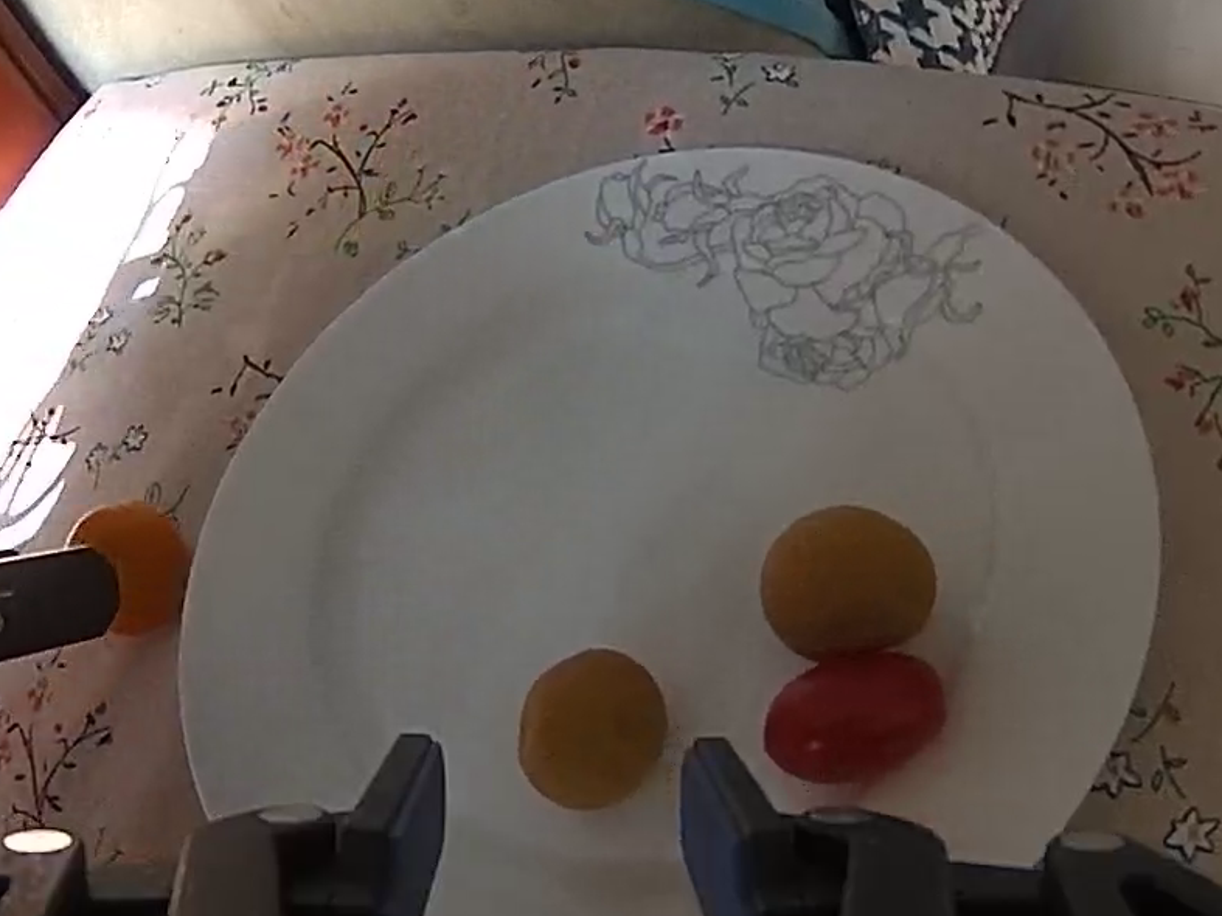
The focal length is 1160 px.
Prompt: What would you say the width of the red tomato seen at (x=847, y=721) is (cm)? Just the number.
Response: 2.1

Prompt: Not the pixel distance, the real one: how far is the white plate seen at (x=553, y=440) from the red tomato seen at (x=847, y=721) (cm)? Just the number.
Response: 10.1

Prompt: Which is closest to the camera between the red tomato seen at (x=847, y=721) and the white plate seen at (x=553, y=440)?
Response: red tomato

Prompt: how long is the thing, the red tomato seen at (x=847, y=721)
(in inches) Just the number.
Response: 1.2

